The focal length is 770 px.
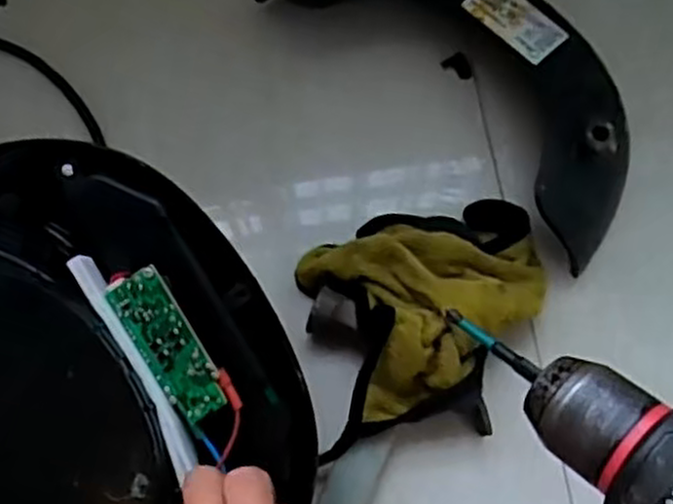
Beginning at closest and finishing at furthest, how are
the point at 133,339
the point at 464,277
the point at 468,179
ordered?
the point at 133,339 → the point at 464,277 → the point at 468,179

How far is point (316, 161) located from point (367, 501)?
23.0cm

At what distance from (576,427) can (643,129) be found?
320 mm

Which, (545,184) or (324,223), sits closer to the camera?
(545,184)

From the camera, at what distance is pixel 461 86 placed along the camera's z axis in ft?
1.78

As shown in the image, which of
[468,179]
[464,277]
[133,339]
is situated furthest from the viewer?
[468,179]

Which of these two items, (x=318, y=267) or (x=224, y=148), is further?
(x=224, y=148)

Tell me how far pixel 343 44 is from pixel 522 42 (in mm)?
125

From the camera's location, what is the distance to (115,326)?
37.0 cm

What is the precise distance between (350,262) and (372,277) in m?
0.02

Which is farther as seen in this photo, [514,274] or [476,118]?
[476,118]

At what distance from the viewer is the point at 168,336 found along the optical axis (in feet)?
1.21

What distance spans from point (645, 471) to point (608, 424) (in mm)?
19

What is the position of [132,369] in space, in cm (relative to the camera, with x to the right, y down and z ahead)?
(-9.7, 5.6, 36.5)

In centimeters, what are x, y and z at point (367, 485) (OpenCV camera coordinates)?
(1.8, 13.7, 45.2)

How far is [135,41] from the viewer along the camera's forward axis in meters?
0.55

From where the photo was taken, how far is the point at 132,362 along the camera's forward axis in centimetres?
36.7

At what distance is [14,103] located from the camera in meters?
0.51

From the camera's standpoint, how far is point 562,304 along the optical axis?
1.629 ft

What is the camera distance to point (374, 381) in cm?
45.0

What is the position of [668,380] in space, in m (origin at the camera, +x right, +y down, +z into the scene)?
(0.208, 0.081, 0.484)

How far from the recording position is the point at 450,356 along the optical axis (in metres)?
0.44

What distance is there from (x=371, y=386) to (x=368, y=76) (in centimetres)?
22.5
